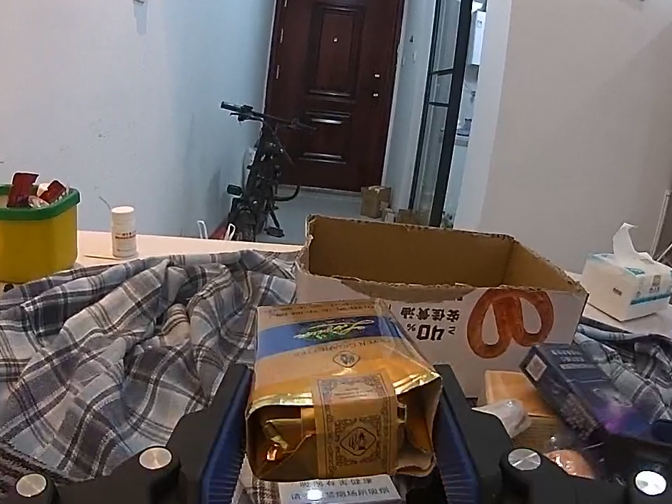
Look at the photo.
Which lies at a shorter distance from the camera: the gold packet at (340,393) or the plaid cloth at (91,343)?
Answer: The gold packet
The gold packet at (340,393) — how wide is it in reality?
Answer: 4.6 cm
